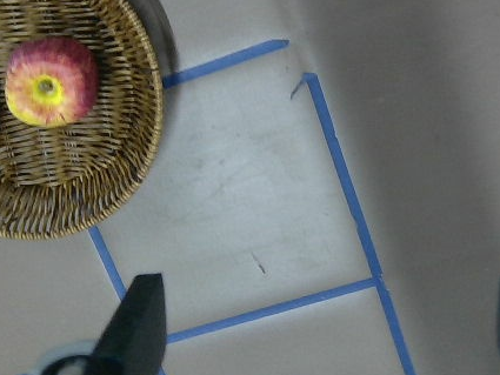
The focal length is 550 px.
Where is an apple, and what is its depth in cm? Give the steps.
Position in the image: (51, 74)
Opposite edges: (51, 37), (51, 126)
Apparent span = 126 - 37 = 89 px
Actual span ≈ 6.7 cm
Distance = focal length * actual span / apparent span = 550 * 6.7 / 89 = 41.4 cm
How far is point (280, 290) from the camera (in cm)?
52.3
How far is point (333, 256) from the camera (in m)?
0.511
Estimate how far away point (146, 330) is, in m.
0.121
